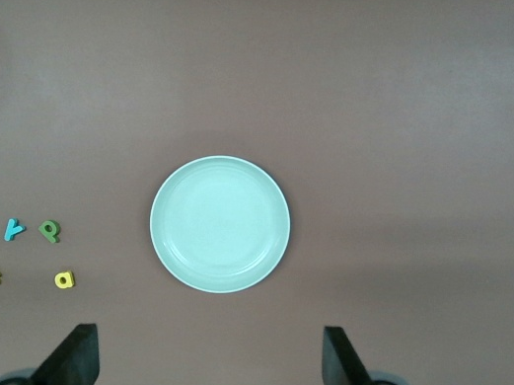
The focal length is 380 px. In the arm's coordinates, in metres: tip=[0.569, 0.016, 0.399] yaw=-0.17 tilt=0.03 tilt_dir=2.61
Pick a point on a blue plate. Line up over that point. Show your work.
Blue plate: at (220, 213)
Going straight down, the gripper lands at: (236, 208)
Offset right in the picture ≈ -0.023 m
Offset up in the picture ≈ -0.008 m
Picture right, in the arm's axes = (cos(yaw), sin(yaw)) = (cos(-0.17), sin(-0.17)) = (0.986, -0.169)
Picture up, in the arm's axes = (-sin(yaw), cos(yaw)) = (0.169, 0.986)
Move = offset right × picture right + offset up × picture up = -0.023 × (0.986, -0.169) + (-0.008) × (0.169, 0.986) = (-0.024, -0.004) m
New position = tip + move = (0.569, 0.016) + (-0.024, -0.004) = (0.545, 0.012) m
Length of the move = √((-0.024)² + (-0.004)²) = 0.024 m
Lined up before the move (within 0.02 m)? 0.024 ≥ 0.02, so no
